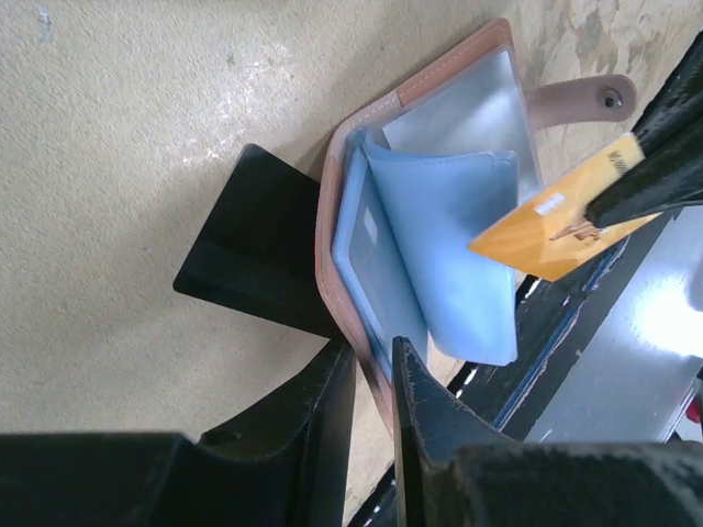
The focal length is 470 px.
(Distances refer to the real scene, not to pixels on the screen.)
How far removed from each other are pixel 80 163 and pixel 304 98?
0.068m

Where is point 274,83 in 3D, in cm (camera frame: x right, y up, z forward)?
(-2.4, 5.6, 15.1)

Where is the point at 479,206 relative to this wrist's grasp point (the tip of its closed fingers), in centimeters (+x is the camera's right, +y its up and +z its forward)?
(3.4, 4.4, 0.0)

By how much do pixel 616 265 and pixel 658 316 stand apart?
0.158 metres

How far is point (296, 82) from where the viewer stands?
15.5 centimetres

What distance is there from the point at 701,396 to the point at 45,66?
2.867 ft

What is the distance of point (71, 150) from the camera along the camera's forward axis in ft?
0.421

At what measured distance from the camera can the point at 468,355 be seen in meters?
0.190

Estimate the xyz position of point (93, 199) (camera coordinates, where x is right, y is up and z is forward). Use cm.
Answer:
(-6.9, 1.7, 13.5)

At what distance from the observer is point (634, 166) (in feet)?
0.427

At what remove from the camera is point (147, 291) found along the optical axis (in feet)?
0.500

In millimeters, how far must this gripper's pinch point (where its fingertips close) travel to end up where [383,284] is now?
19

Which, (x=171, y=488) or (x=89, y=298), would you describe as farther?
(x=89, y=298)

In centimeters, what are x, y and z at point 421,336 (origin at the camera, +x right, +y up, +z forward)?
(2.8, -2.8, 18.2)

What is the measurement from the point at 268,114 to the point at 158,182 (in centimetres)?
4.0

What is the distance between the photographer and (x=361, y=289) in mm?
135

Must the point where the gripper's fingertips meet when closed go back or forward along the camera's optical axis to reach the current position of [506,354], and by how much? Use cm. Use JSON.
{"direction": "forward", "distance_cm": 3.9}

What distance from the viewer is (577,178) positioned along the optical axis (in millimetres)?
136

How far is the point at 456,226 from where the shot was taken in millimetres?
154

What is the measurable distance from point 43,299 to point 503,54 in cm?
18.9

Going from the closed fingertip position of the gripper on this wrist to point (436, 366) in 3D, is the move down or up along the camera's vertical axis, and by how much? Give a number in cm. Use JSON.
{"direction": "down", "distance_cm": 3.1}

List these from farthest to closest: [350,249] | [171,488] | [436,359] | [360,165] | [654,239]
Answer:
[654,239], [436,359], [360,165], [350,249], [171,488]

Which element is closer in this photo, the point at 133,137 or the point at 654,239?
the point at 133,137

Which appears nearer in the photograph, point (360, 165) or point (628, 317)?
point (360, 165)

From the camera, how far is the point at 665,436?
24.61 inches

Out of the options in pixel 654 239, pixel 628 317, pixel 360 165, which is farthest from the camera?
pixel 628 317

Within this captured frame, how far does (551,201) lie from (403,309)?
0.061m
